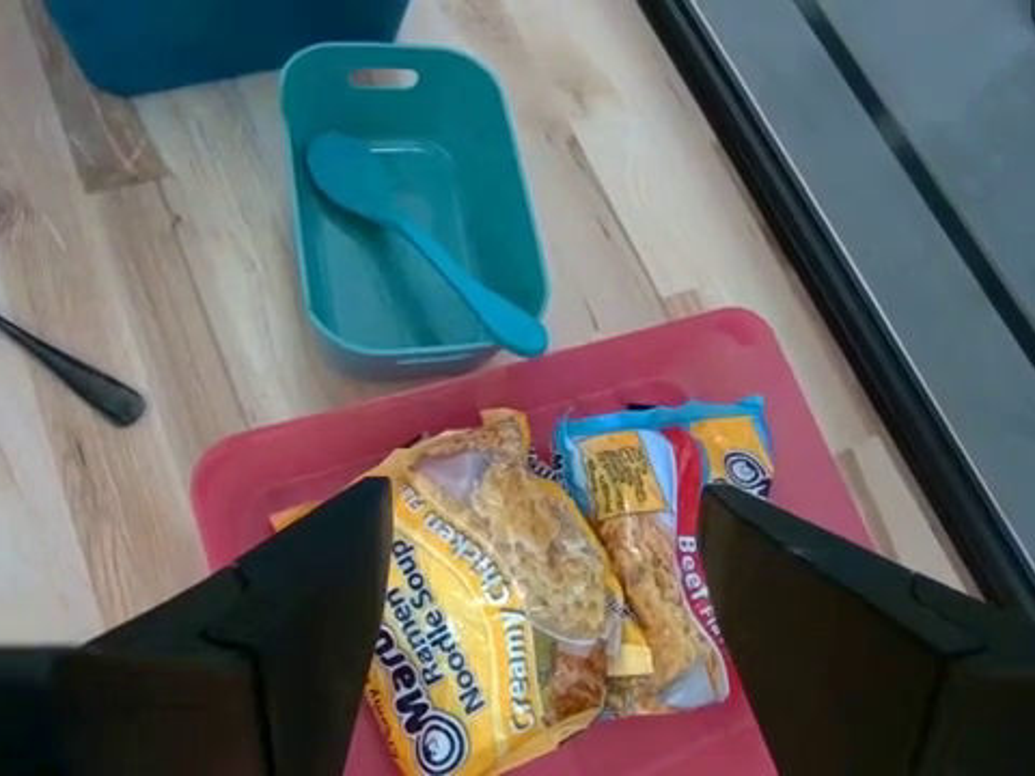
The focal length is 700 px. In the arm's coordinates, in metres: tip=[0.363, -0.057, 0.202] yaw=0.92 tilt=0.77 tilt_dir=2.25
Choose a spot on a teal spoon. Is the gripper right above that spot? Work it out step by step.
Teal spoon: at (341, 160)
Going straight down, the gripper lands at: (404, 605)
Error right in the image ≈ -0.039 m
Error up in the image ≈ 0.220 m
Image right, in the arm's axes = (cos(yaw), sin(yaw)) = (cos(0.92), sin(0.92)) = (0.606, 0.796)
Image up, in the arm's axes = (-sin(yaw), cos(yaw)) = (-0.796, 0.606)
Move = error right × image right + error up × image up = -0.039 × (0.606, 0.796) + 0.220 × (-0.796, 0.606) = (-0.199, 0.102) m
Goal = tip + move = (0.363, -0.057) + (-0.199, 0.102) = (0.164, 0.045) m
Distance to move = √((-0.199)² + 0.102²) = 0.224 m
Lined up (within 0.02 m)? 0.224 ≥ 0.02, so no
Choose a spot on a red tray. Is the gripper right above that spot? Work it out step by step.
Red tray: at (710, 356)
Going straight down, the gripper lands at: (404, 605)
Error right in the image ≈ 0.144 m
Error up in the image ≈ 0.120 m
Image right, in the arm's axes = (cos(yaw), sin(yaw)) = (cos(0.92), sin(0.92)) = (0.606, 0.796)
Image up, in the arm's axes = (-sin(yaw), cos(yaw)) = (-0.796, 0.606)
Move = error right × image right + error up × image up = 0.144 × (0.606, 0.796) + 0.120 × (-0.796, 0.606) = (-0.008, 0.187) m
Goal = tip + move = (0.363, -0.057) + (-0.008, 0.187) = (0.355, 0.130) m
Distance to move = √((-0.008)² + 0.187²) = 0.187 m
Lined up (within 0.02 m)? 0.187 ≥ 0.02, so no
